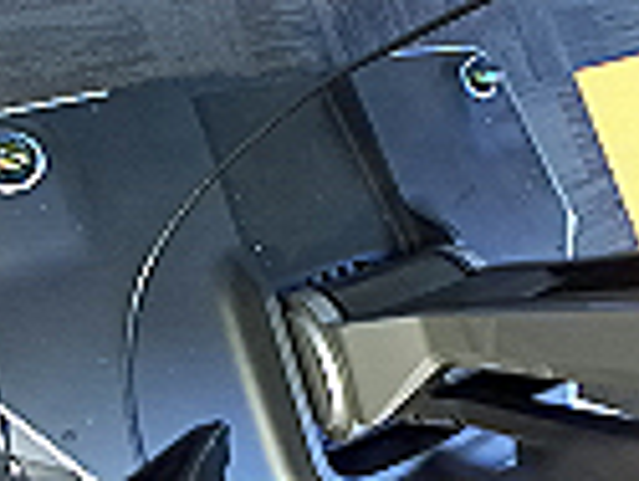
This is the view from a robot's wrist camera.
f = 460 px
3D distance between the spot at x=84, y=186 and the spot at x=544, y=130 (cm)	98.1
foreground pick, the spot at x=242, y=166 vs the spot at x=84, y=186	spot at x=84, y=186
camera-to-spot at x=155, y=365 distance (cm)	37.0
